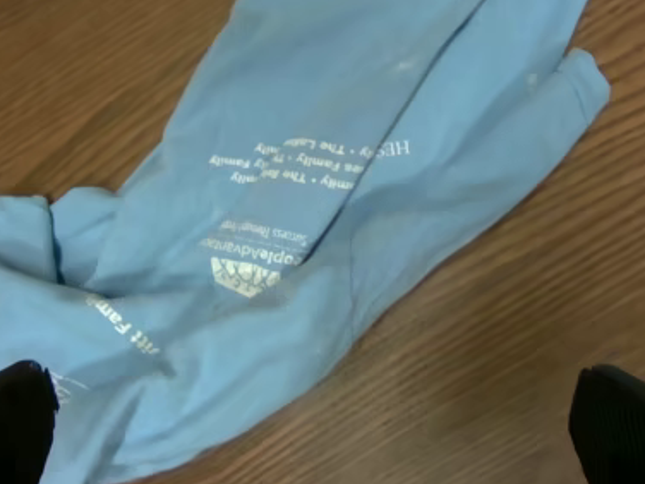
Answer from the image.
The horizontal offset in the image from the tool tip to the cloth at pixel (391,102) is 4 centimeters to the right.
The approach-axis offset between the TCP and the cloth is 22 centimeters.
